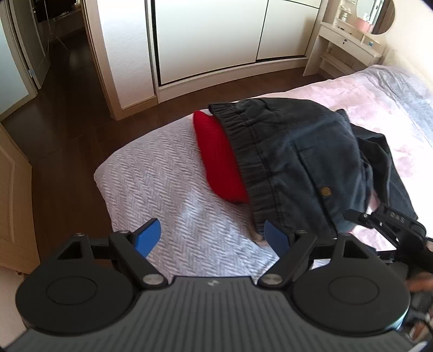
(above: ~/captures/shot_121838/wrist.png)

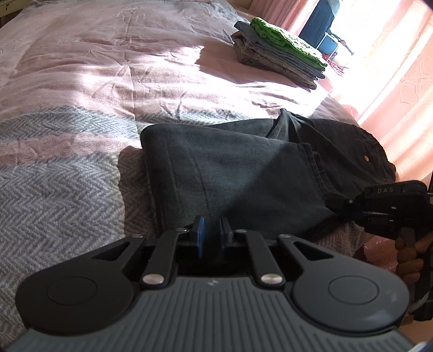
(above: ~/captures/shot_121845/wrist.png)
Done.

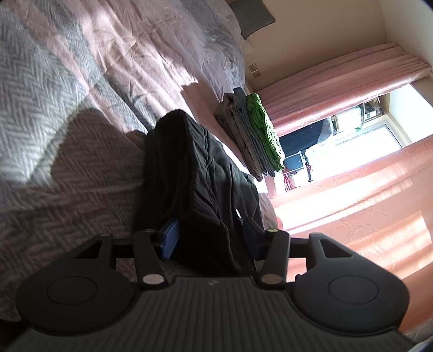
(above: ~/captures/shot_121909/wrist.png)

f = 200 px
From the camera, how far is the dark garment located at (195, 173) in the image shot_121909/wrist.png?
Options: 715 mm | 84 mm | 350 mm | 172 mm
172 mm
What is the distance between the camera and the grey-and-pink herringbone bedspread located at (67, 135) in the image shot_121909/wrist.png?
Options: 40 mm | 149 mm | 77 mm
149 mm
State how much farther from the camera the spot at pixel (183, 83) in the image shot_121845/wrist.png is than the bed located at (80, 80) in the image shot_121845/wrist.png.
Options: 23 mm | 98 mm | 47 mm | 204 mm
98 mm
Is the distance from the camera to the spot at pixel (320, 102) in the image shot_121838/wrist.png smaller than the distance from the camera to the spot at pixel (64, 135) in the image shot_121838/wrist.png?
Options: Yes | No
Yes
